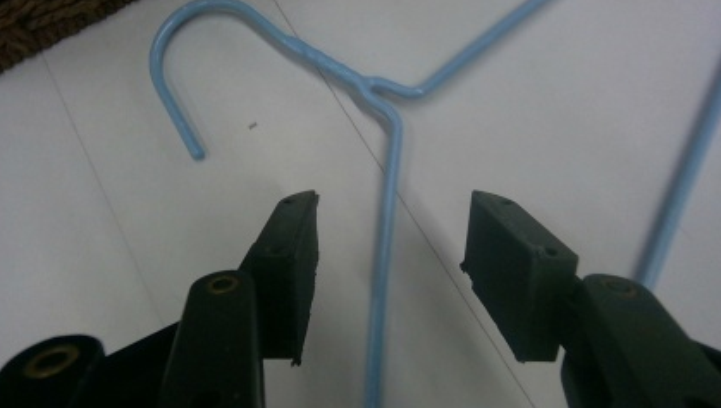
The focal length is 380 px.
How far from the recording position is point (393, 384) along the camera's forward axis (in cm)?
11.9

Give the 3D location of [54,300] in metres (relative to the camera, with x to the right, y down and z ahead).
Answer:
(-0.106, 0.033, 0.128)

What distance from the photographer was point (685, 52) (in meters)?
0.14

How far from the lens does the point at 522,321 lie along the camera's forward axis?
0.07 meters

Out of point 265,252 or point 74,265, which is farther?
point 74,265

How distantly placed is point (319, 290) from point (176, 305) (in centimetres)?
4.9

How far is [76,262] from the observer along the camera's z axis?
0.426 ft

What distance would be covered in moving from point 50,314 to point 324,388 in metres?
0.10

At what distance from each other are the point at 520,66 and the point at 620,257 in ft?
0.25

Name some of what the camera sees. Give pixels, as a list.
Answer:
- thin blue wire hanger (386,221)

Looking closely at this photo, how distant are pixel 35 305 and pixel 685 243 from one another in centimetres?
22.3

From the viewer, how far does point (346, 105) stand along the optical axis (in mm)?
139

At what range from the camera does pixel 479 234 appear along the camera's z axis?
8.8 cm

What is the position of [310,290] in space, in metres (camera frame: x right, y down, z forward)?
(-0.012, 0.020, 0.089)

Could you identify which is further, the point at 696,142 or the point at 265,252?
the point at 696,142

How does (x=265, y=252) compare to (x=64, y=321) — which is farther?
(x=64, y=321)

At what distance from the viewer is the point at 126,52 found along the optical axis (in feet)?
0.48

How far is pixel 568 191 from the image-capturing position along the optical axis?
0.430 ft
